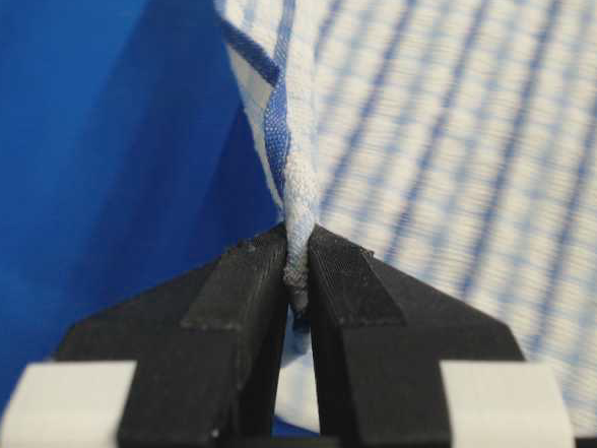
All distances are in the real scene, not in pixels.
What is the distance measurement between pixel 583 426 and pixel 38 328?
17.2 cm

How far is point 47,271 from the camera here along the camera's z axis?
0.688ft

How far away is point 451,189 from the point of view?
225mm

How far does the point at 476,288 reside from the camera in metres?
0.211

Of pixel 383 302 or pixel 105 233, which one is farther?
pixel 105 233

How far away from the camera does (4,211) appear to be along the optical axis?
0.707 feet

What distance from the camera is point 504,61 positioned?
247 millimetres

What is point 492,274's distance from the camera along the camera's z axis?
0.696 ft

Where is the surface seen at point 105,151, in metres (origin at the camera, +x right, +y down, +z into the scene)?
(-0.068, -0.025, 0.226)

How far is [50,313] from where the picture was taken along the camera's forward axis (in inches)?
8.07

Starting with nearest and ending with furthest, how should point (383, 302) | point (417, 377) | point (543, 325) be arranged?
point (417, 377)
point (383, 302)
point (543, 325)

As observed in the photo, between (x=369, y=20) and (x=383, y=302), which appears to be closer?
(x=383, y=302)

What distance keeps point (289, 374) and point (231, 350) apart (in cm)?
12.7

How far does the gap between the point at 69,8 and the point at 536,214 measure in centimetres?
18.7

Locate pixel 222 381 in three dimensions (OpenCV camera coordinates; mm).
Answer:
(-8, 18, 73)

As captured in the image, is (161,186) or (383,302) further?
(161,186)

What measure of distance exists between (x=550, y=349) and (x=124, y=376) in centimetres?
16.6

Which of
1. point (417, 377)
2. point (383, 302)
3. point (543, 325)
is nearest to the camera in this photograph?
point (417, 377)

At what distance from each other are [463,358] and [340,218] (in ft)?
0.474

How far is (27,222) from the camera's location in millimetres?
215

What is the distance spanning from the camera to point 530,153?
0.231 meters

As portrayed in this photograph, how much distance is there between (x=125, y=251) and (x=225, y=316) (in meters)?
0.135

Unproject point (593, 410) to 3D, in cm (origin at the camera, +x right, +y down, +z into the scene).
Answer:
(9.1, 5.7, 19.9)
